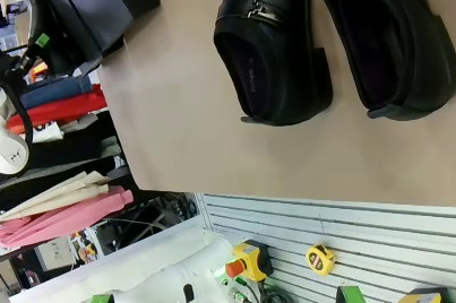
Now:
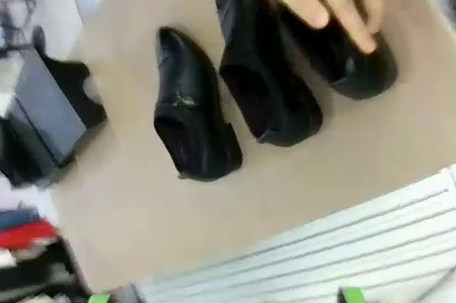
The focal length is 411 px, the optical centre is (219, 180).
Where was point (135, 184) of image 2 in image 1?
[190, 90]
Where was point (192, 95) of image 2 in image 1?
[273, 5]
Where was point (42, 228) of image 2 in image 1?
[94, 98]
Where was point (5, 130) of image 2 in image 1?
[42, 8]
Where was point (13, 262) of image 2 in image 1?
[61, 136]
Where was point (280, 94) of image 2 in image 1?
[414, 49]
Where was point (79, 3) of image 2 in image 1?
out of view
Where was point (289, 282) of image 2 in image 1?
[358, 232]
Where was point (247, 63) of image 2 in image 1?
out of view
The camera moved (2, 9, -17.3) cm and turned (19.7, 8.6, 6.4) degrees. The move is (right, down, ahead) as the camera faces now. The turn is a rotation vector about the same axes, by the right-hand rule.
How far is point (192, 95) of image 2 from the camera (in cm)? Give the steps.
Same point in image 1: (273, 5)
Lens distortion: too large to triangulate
Depth by eye ≈ 60.5 cm
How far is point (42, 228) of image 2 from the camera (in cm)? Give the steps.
Same point in image 1: (94, 98)
Lens distortion: too large to triangulate
Depth by eye ≈ 200.5 cm
